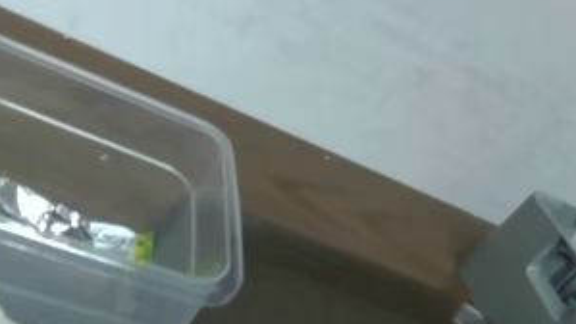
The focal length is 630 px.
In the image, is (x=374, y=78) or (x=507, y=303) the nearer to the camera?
(x=507, y=303)

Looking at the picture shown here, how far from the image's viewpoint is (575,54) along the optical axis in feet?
2.127

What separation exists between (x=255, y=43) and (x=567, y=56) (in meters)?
0.313

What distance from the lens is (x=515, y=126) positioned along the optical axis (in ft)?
2.241

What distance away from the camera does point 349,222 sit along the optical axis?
0.570m

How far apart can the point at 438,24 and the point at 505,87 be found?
0.106 m

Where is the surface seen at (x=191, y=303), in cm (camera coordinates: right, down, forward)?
(-3.7, 5.4, 23.6)

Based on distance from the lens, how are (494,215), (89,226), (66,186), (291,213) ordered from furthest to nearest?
(494,215) → (291,213) → (66,186) → (89,226)

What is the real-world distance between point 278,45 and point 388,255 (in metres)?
0.221

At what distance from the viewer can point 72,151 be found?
33.6cm

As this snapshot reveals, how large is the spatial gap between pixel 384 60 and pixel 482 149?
159 millimetres

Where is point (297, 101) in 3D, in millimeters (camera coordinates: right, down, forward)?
(8, -61, 636)

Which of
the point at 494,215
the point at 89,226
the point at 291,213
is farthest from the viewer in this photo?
the point at 494,215

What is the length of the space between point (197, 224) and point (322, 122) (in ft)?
1.180

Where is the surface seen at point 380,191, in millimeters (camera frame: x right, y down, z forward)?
(94, 31, 660)

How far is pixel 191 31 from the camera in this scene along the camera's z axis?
0.584 m

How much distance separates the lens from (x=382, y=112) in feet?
2.152

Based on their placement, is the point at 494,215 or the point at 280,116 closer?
the point at 280,116

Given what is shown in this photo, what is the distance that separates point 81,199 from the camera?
0.358 metres

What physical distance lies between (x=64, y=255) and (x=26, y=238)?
0.58 inches

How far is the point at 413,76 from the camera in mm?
638

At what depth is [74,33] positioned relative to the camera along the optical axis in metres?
0.570

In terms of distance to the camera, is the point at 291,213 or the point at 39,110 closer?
the point at 39,110
